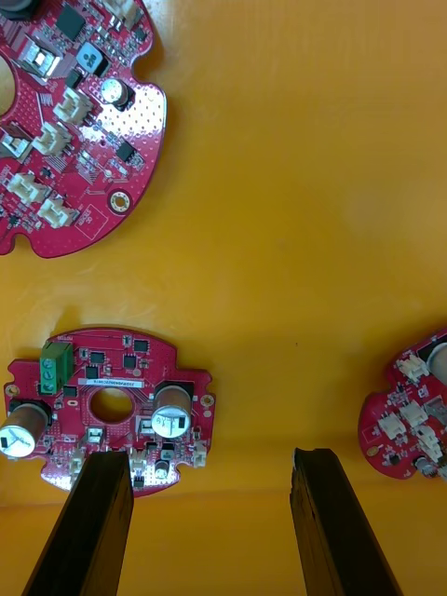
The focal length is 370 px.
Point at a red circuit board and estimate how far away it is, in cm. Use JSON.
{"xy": [72, 421], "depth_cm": 16.4}
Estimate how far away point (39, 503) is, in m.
0.203
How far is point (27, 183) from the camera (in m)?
0.106
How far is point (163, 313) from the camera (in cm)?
14.8
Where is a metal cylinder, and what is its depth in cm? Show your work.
Location: (172, 408)
Opposite edges: (170, 438), (173, 386)
Apparent size = sqrt((173 - 170)^2 + (438 - 386)^2) = 52 px
Actual size ≈ 2.1 cm
Depth = focal length * actual size / apparent size = 370 * 2.1 / 52 = 14.9 cm
